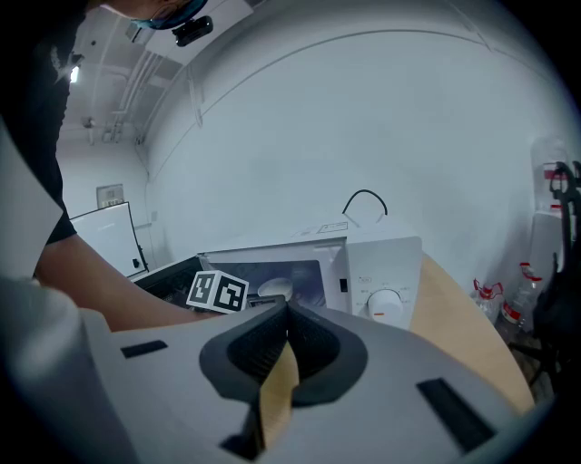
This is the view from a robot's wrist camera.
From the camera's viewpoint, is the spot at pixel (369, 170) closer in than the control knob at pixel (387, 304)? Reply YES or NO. NO
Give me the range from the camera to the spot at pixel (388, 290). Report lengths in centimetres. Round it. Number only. 12
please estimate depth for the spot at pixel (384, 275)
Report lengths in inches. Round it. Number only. 5
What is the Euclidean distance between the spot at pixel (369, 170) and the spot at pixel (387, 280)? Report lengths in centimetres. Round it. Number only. 62
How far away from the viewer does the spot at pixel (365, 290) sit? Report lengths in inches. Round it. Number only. 5
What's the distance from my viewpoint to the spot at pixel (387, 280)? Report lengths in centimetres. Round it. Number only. 12
